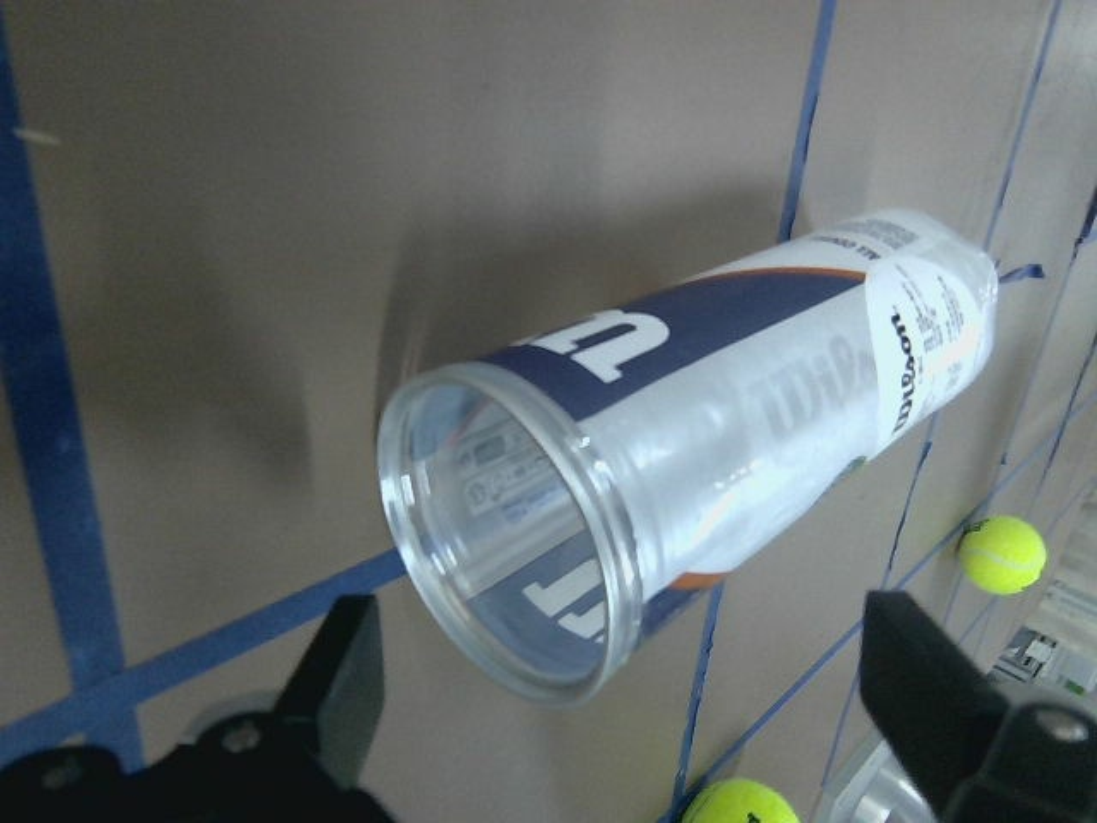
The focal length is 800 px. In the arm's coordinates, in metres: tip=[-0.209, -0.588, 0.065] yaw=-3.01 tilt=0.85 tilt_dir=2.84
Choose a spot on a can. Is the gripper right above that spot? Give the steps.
Can: at (580, 475)
Where the gripper would land: (620, 603)
Gap right in the image ~ -0.002 m
Gap up in the image ~ 0.029 m
Image right, in the arm's axes = (cos(yaw), sin(yaw)) = (cos(-3.01), sin(-3.01)) = (-0.991, -0.131)
Image up, in the arm's axes = (-sin(yaw), cos(yaw)) = (0.131, -0.991)
Move = gap right * image right + gap up * image up = -0.002 * (-0.991, -0.131) + 0.029 * (0.131, -0.991) = (0.006, -0.028) m
Goal = tip + move = (-0.209, -0.588) + (0.006, -0.028) = (-0.203, -0.616) m
Distance to move = sqrt(0.006**2 + (-0.028)**2) = 0.029 m
Lined up (within 0.02 m)? 0.029 >= 0.02, so no
